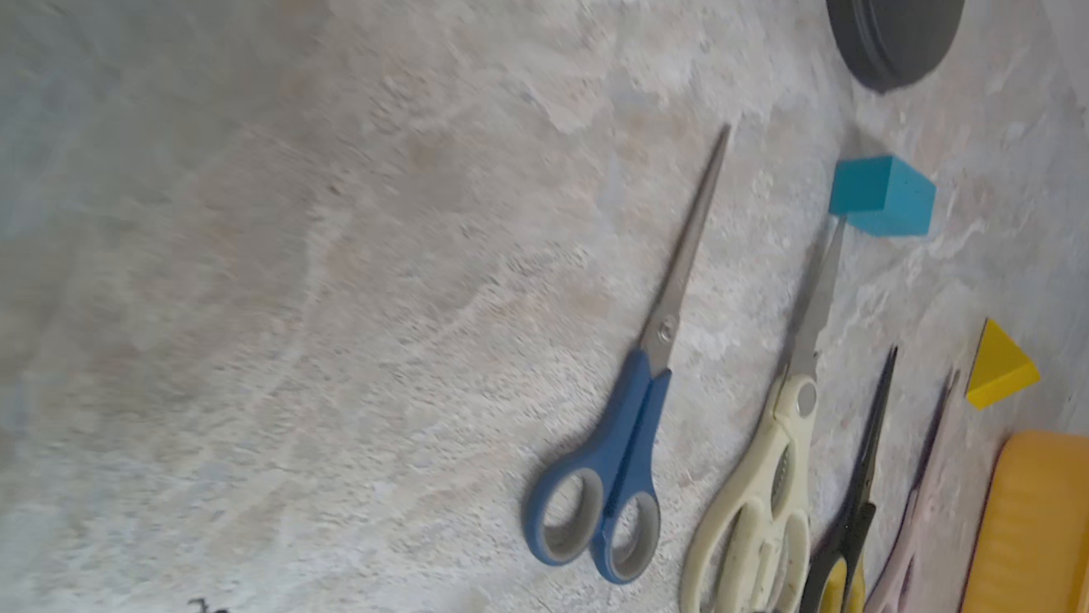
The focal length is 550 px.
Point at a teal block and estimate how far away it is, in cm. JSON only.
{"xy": [882, 194], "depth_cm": 25.1}
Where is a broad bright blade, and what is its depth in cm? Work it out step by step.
Pixel: (817, 313)
Edges: (801, 374), (830, 238)
Apparent span = √((830 - 801)² + (374 - 238)²) = 139 px
Physical span ≈ 6.3 cm
Depth = focal length × physical span / apparent span = 550 × 6.3 / 139 = 24.9 cm
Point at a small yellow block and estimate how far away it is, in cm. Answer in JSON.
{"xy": [1002, 368], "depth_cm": 38.1}
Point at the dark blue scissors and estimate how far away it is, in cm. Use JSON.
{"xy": [608, 464], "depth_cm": 19.6}
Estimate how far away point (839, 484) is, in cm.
30.6
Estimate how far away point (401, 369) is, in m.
0.159
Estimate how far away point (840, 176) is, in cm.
26.7
